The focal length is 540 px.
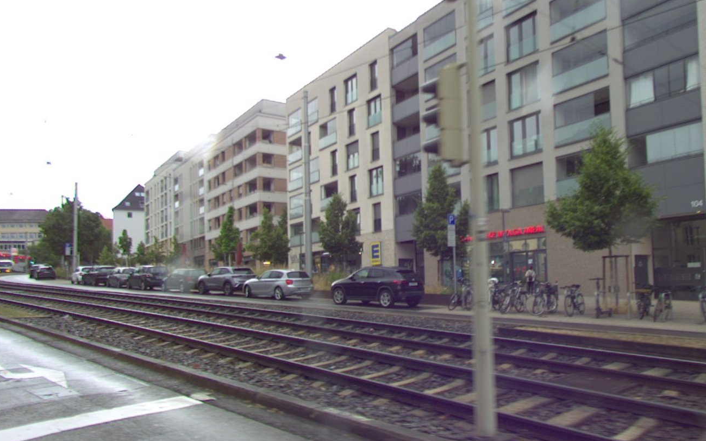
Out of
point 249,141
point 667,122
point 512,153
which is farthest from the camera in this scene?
point 249,141

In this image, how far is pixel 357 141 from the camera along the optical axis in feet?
153

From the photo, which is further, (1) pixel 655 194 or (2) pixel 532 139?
(2) pixel 532 139

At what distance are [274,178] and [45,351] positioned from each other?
194 ft

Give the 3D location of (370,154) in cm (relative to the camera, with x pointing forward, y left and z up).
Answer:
(4482, -151, 520)

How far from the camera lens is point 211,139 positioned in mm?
80378

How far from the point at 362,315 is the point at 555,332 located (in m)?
5.09

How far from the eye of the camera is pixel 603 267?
26.2 meters

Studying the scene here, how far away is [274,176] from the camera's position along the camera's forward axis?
221 feet

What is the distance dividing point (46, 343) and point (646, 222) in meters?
17.6

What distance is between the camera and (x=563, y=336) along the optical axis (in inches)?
379

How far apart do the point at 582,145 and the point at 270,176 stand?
172 ft

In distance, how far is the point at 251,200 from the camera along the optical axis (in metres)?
70.3

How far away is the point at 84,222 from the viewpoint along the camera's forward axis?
6707 centimetres

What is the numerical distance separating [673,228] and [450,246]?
42.7ft

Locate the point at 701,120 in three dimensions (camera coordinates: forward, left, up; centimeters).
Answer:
(2256, -1510, 426)

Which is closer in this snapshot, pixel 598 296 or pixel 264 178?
pixel 598 296

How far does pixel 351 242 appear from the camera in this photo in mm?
35462

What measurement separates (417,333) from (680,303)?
12422mm

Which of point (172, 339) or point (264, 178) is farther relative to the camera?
point (264, 178)

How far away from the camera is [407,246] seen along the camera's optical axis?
42668 mm

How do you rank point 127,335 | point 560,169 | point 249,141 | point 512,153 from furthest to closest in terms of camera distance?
point 249,141
point 512,153
point 560,169
point 127,335

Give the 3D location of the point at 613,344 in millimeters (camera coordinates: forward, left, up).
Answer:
(8909, -4511, -2072)
